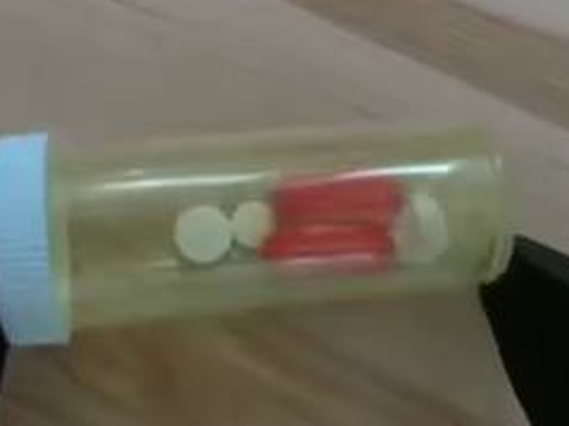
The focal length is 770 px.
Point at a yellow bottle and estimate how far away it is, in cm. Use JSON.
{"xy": [241, 222], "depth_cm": 9.5}
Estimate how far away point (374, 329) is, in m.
0.11
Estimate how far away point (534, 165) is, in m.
0.11
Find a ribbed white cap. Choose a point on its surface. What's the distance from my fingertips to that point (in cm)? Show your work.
Where the fingertips would meet: pixel (258, 273), depth: about 11.0 cm
Ribbed white cap: pixel (29, 301), depth: about 9.2 cm
Ahead = object depth - fingertip depth = 9.2 - 11.0 = -1.8 cm
Right of the fingertips: about -2.9 cm
Down from the fingertips: about 0.0 cm
Total distance = sqrt(ahead^2 + right^2 + down^2) = sqrt((-1.8)^2 + (-2.9)^2 + 0.0^2) = 3.4 cm
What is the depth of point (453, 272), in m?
0.10
